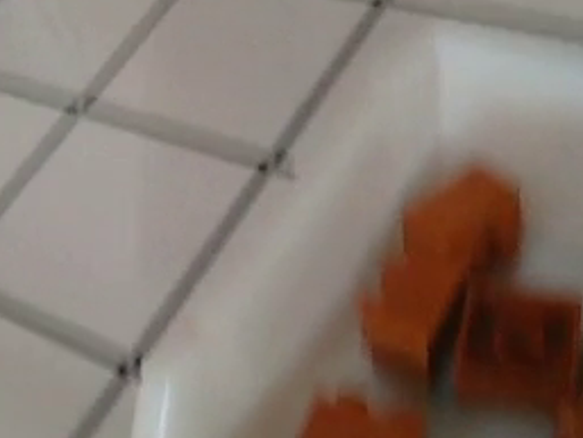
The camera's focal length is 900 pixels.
pixel <443, 257> or pixel <200, 198> farther away	Pixel <200, 198>.
distance from pixel <123, 409> to pixel <307, 137>	5.2 in.
pixel <448, 241> observed depth	11.0 in.
closer to viewer pixel <307, 137> vs pixel <123, 409>	Pixel <123, 409>.
estimated depth of pixel <73, 107>	15.7 in.
